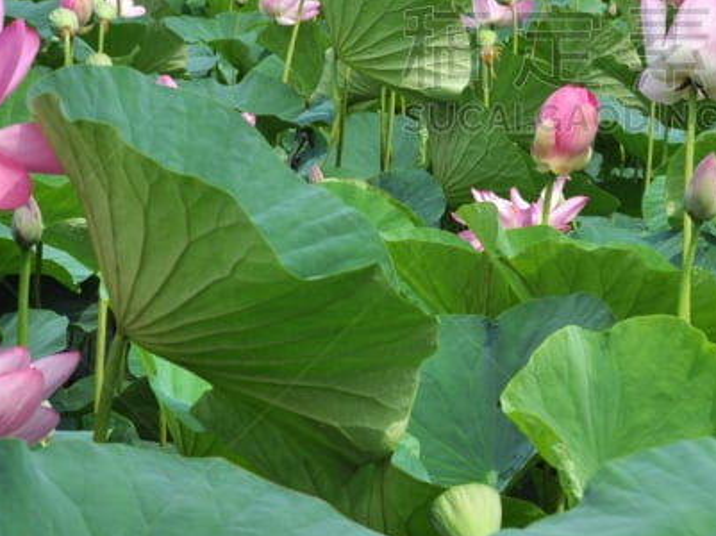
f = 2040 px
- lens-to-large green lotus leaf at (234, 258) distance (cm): 147
